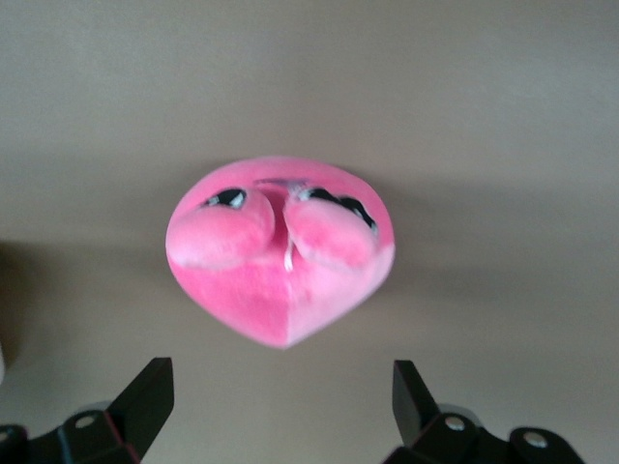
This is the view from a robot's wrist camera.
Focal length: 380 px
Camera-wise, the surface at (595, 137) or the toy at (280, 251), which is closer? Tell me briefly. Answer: The toy at (280, 251), by the look of it.
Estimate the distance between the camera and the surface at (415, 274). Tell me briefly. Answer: 39.2 centimeters from the camera.
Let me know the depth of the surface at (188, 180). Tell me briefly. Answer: Somewhere near 36.0 centimeters.
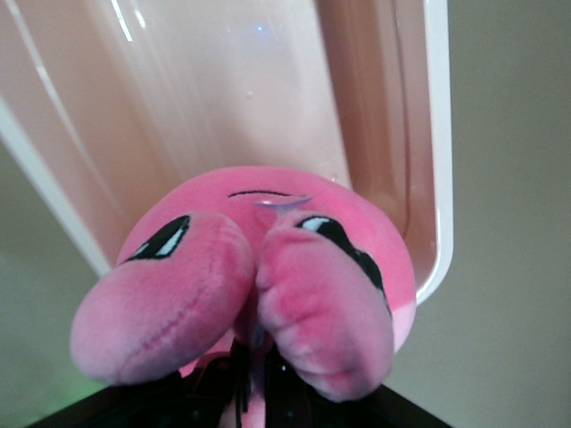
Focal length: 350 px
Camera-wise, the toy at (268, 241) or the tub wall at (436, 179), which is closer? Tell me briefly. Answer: The toy, by the look of it.
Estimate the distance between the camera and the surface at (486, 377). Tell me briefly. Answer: 54.6 centimeters from the camera.
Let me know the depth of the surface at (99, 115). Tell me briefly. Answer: Somewhere near 28.5 centimeters.
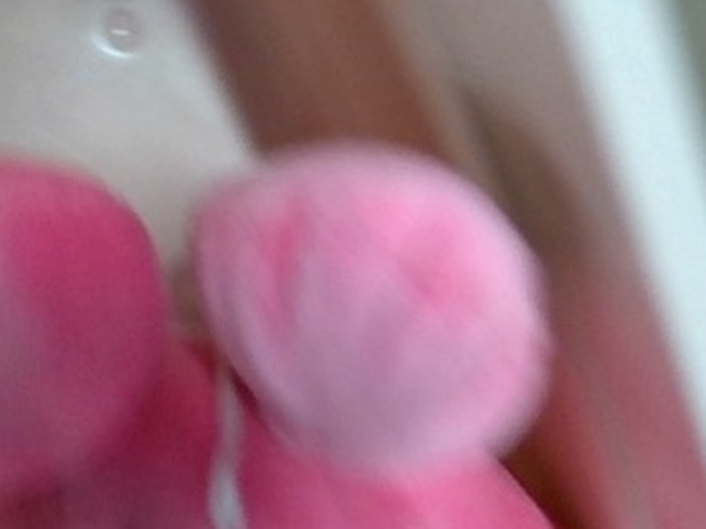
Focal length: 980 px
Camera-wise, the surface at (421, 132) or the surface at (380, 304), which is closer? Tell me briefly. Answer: The surface at (380, 304), by the look of it.
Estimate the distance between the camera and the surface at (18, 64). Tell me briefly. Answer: 23.9 centimeters from the camera.
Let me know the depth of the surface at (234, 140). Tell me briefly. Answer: Somewhere near 25.5 centimeters.
